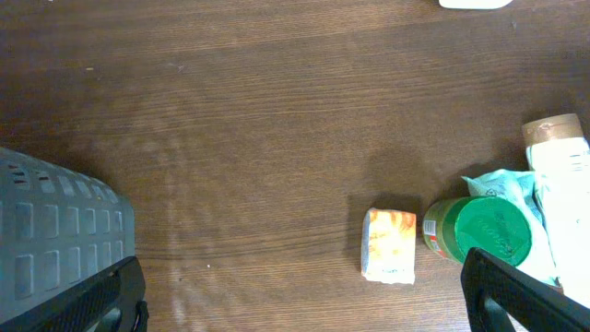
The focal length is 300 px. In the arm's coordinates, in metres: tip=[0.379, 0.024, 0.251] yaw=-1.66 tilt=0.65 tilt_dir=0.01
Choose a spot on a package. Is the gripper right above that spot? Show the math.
Package: at (388, 248)
Going straight down, the gripper lands at: (311, 238)
Error right in the image ≈ 0.081 m
Error up in the image ≈ -0.009 m
Image right, in the arm's axes = (cos(yaw), sin(yaw)) = (cos(-1.66), sin(-1.66)) = (-0.089, -0.996)
Image up, in the arm's axes = (-sin(yaw), cos(yaw)) = (0.996, -0.089)
Move = error right × image right + error up × image up = 0.081 × (-0.089, -0.996) + (-0.009) × (0.996, -0.089) = (-0.016, -0.080) m
Goal = tip + move = (0.379, 0.024) + (-0.016, -0.080) = (0.363, -0.056) m
Distance to move = √((-0.016)² + (-0.080)²) = 0.082 m
Lined up (within 0.02 m)? 0.082 ≥ 0.02, so no
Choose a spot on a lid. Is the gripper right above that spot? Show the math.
Lid: at (492, 230)
Going straight down, the gripper lands at: (311, 238)
Error right in the image ≈ 0.162 m
Error up in the image ≈ 0.011 m
Image right, in the arm's axes = (cos(yaw), sin(yaw)) = (cos(-1.66), sin(-1.66)) = (-0.089, -0.996)
Image up, in the arm's axes = (-sin(yaw), cos(yaw)) = (0.996, -0.089)
Move = error right × image right + error up × image up = 0.162 × (-0.089, -0.996) + 0.011 × (0.996, -0.089) = (-0.003, -0.162) m
Goal = tip + move = (0.379, 0.024) + (-0.003, -0.162) = (0.376, -0.138) m
Distance to move = √((-0.003)² + (-0.162)²) = 0.162 m
Lined up (within 0.02 m)? 0.162 ≥ 0.02, so no
